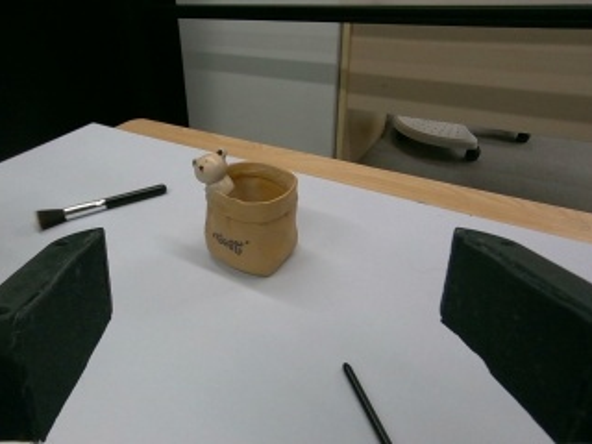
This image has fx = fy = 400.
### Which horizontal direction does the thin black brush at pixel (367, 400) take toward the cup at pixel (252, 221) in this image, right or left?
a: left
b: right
a: left

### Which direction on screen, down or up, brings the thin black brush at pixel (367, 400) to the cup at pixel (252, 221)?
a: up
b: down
a: up

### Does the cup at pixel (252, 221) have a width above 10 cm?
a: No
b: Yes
a: No

